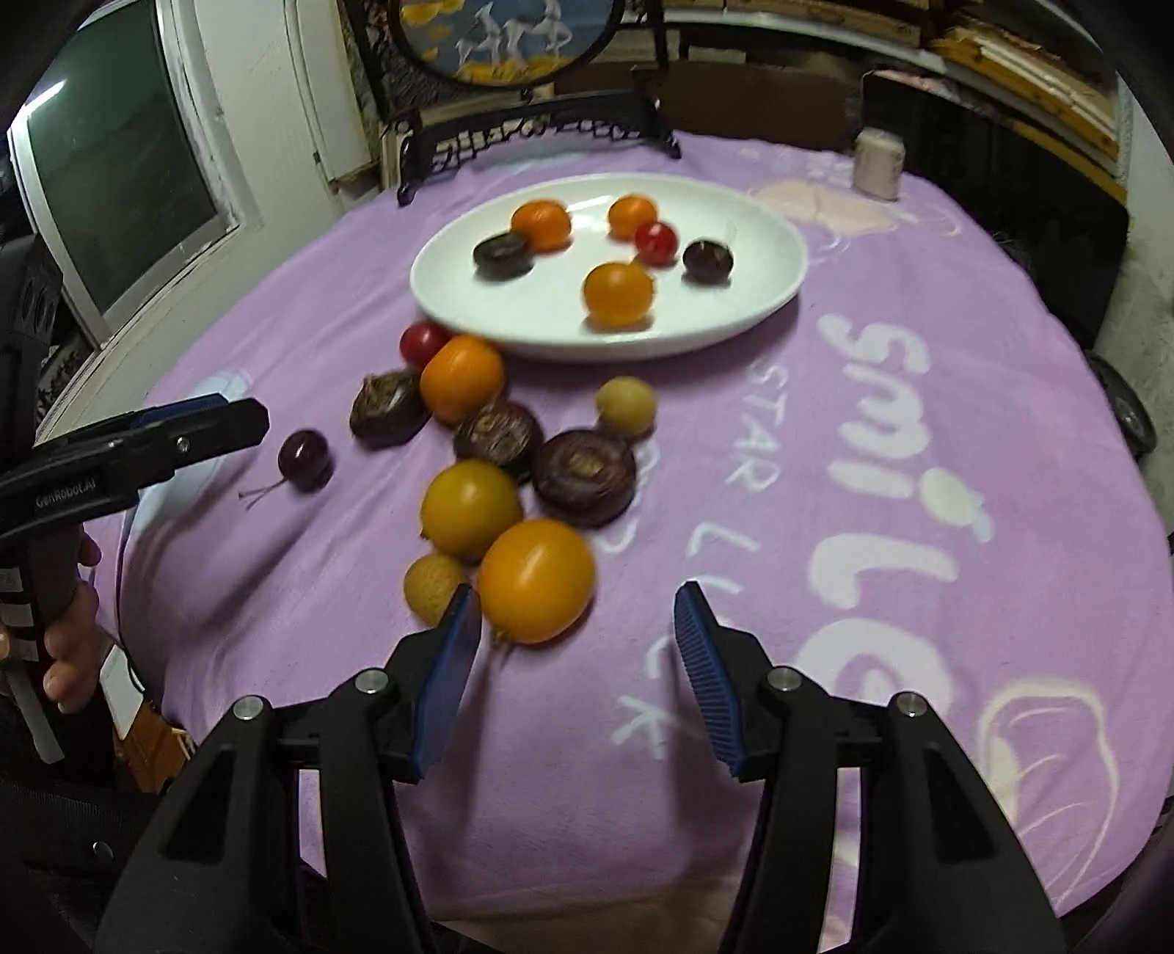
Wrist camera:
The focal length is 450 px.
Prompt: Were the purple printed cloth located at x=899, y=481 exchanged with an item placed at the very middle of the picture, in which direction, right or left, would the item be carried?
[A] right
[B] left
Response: A

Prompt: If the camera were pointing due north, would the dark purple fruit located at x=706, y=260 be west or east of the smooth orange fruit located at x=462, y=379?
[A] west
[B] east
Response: B

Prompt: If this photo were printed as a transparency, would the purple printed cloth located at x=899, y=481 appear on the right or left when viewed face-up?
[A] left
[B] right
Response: B

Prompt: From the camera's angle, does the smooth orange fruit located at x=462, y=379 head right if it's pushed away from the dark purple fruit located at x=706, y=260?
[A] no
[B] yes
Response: A

